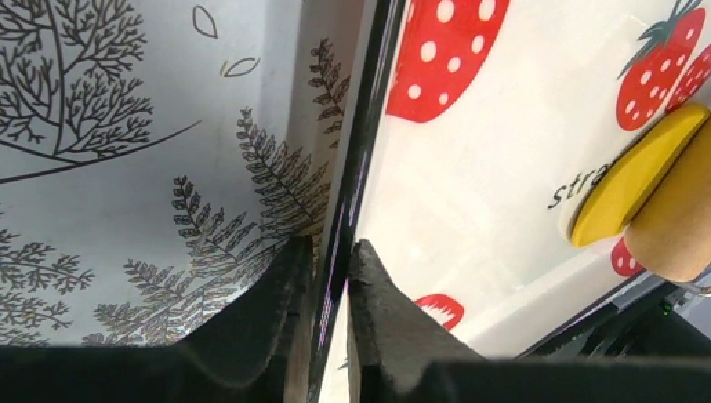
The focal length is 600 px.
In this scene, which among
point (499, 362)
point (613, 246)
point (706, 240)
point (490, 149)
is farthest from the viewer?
point (613, 246)

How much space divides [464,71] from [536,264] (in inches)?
6.00

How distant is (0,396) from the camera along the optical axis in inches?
1.28

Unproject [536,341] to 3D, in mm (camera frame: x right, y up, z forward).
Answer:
(109, -84, 365)

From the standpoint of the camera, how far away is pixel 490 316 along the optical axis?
0.28 metres

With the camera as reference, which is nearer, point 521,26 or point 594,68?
point 521,26

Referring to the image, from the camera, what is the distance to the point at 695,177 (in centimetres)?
27.2

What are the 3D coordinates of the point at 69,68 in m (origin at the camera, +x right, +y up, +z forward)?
(-0.042, 0.020, 0.085)

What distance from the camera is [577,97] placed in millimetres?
189

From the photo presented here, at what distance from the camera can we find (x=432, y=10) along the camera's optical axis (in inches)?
4.81

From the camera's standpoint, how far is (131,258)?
0.12m

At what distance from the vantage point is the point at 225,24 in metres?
0.10

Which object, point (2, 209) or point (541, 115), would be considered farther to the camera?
point (541, 115)

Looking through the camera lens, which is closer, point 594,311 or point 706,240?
point 706,240

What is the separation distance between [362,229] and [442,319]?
0.10 meters

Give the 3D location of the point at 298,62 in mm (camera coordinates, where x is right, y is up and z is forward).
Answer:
(-11, 27, 112)

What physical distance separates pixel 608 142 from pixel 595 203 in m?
0.04

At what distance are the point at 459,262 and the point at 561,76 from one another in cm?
7.6

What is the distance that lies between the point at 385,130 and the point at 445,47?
0.076 feet

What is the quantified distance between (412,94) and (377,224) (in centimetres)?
4.2

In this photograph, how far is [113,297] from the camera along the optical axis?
12.0cm

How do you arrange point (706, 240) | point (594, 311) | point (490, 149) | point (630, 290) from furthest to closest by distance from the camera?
point (630, 290)
point (594, 311)
point (706, 240)
point (490, 149)

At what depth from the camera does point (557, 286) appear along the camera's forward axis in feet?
1.04
